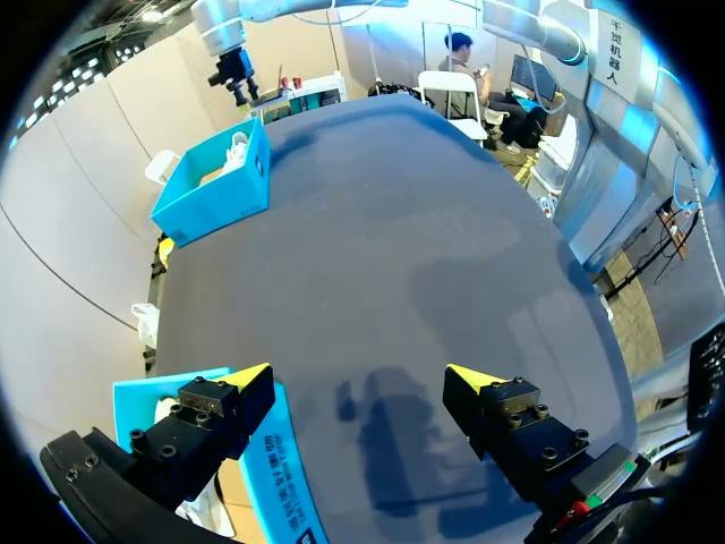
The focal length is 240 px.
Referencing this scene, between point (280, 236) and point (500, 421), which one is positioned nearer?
point (500, 421)

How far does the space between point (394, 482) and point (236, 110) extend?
303.1 cm

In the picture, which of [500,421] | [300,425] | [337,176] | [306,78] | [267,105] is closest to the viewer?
[500,421]

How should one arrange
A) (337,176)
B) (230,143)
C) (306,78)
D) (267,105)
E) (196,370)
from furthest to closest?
1. (306,78)
2. (267,105)
3. (230,143)
4. (337,176)
5. (196,370)

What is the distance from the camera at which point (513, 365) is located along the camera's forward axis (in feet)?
0.989

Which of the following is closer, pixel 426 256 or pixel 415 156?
pixel 426 256

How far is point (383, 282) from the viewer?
0.405 meters

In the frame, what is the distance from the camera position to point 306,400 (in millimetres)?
321

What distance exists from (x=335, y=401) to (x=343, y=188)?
0.454 meters

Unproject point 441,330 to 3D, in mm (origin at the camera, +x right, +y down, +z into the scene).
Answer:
(125, 82, 351)

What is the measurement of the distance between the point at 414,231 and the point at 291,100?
1.727 meters

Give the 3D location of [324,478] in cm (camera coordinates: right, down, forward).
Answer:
(-5.2, 29.3, 25.4)

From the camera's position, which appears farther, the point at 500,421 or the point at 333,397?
the point at 333,397

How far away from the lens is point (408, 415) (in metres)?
0.294

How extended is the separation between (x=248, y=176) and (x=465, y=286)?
489 millimetres

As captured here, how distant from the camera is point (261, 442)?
0.683ft

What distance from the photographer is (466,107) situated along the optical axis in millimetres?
1470

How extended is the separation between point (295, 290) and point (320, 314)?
0.069 meters

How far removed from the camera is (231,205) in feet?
1.628

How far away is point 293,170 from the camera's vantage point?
620 millimetres

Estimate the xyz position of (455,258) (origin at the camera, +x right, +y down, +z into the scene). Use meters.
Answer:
(0.173, -0.034, 0.410)

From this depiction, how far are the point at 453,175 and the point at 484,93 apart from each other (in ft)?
5.543

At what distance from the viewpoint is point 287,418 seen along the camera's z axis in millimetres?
297
